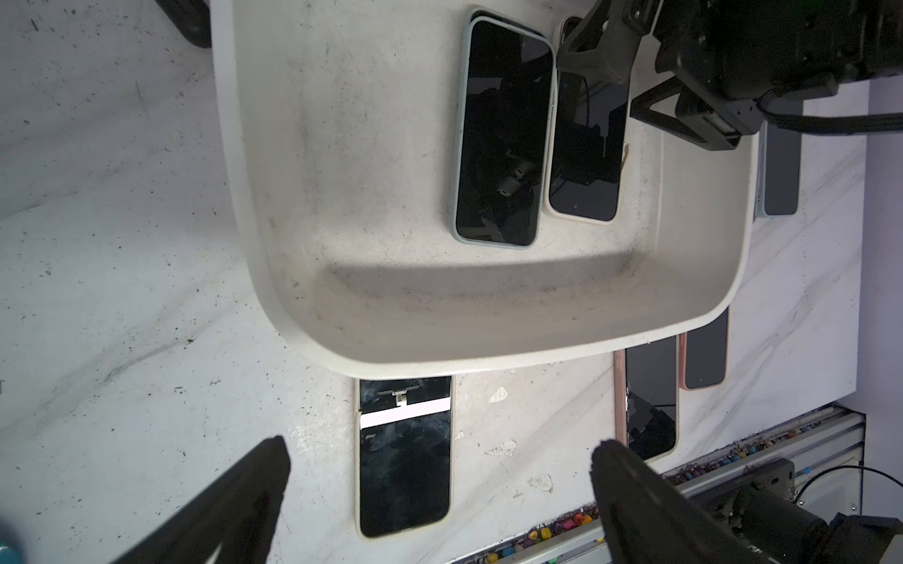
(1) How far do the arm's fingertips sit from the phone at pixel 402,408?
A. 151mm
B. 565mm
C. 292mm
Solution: A
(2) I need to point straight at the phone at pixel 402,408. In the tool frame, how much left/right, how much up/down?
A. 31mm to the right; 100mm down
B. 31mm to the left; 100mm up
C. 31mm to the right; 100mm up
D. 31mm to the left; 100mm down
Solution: D
